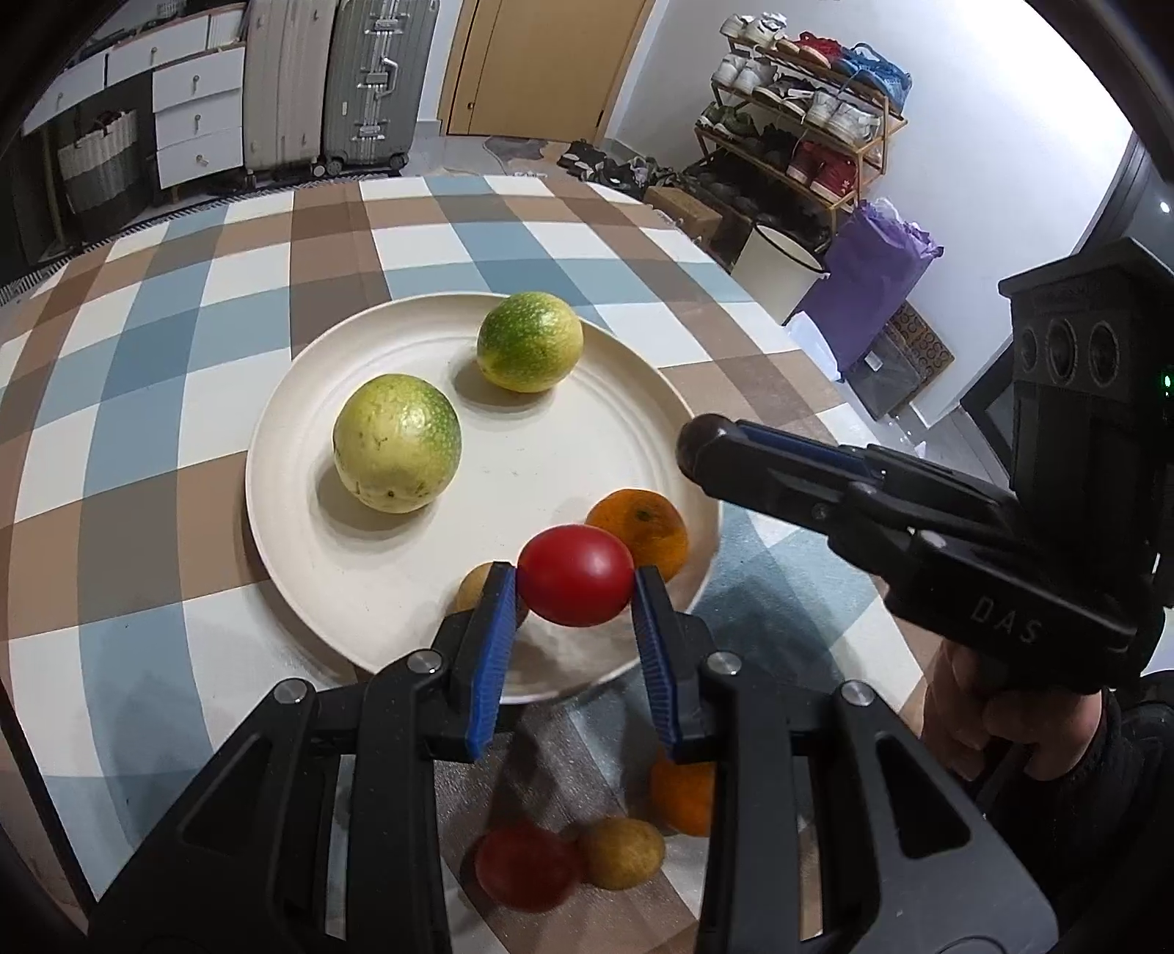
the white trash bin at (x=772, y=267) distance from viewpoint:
109.3 centimetres
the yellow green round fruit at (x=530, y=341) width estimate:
4.8 centimetres
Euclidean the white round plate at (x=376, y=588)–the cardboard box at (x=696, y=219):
151.4 centimetres
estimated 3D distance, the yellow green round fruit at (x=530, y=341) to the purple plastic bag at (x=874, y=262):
128.8 centimetres
